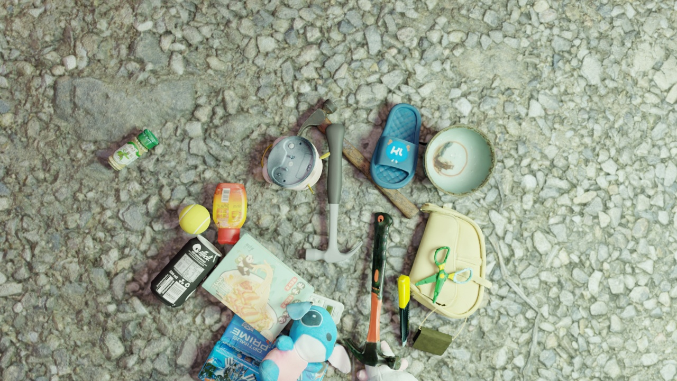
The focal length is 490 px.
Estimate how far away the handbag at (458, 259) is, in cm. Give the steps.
Opposite edges: (449, 208), (449, 317)
True size across the line of sight ~ 24.3 cm
Size in pixels = 317 - 208 = 109 px
Distance from the camera = focal length * true size / size in pixels = 490 * 24.3 / 109 = 109.2 cm
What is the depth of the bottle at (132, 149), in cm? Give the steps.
Opposite edges: (110, 165), (154, 134)
True size across the line of sight ~ 11.8 cm
Size in pixels = sqrt((154 - 110)**2 + (165 - 134)**2) = 54 px
Distance from the camera = focal length * true size / size in pixels = 490 * 11.8 / 54 = 107.1 cm
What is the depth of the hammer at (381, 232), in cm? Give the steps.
Opposite edges: (381, 212), (391, 369)
True size across the line of sight ~ 34.5 cm
Size in pixels = sqrt((391 - 381)**2 + (369 - 212)**2) = 157 px
Distance from the camera = focal length * true size / size in pixels = 490 * 34.5 / 157 = 107.7 cm
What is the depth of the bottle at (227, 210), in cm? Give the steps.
Opposite edges: (230, 183), (228, 244)
True size across the line of sight ~ 13.5 cm
Size in pixels = sqrt((230 - 228)**2 + (244 - 183)**2) = 61 px
Distance from the camera = focal length * true size / size in pixels = 490 * 13.5 / 61 = 108.4 cm
